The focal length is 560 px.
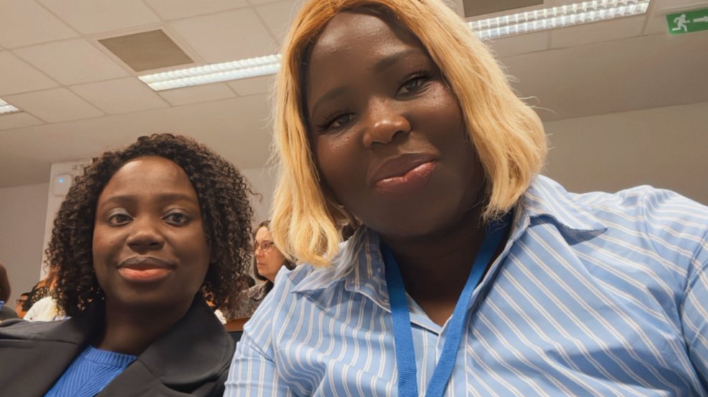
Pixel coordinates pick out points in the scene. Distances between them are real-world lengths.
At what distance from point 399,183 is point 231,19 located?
139 inches

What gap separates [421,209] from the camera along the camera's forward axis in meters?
0.77

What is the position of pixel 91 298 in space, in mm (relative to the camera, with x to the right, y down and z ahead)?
(-669, 255, 1404)

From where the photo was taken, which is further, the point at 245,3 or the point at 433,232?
the point at 245,3

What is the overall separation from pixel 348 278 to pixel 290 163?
21cm

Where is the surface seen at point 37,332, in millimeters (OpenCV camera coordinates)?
(-753, 320, 1306)

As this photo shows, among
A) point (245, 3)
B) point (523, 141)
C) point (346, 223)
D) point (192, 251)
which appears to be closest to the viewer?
point (523, 141)

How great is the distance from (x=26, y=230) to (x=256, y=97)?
16.7 ft

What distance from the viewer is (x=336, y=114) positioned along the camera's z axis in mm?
836

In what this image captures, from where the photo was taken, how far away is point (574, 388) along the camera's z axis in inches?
25.9

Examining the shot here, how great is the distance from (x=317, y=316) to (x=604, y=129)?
6092 mm

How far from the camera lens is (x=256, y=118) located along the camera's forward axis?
5.75 meters

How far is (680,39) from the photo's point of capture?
464 centimetres

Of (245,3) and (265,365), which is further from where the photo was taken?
(245,3)

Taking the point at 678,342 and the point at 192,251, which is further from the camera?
the point at 192,251

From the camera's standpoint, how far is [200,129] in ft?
19.6

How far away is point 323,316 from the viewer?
2.81ft

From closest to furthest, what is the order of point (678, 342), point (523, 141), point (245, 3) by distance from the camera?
point (678, 342), point (523, 141), point (245, 3)

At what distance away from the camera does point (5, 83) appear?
15.4ft

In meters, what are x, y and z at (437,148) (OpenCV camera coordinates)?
(0.11, -0.07, 0.76)

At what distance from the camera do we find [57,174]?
277 inches

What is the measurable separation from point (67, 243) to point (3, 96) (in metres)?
4.40

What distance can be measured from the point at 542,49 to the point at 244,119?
115 inches
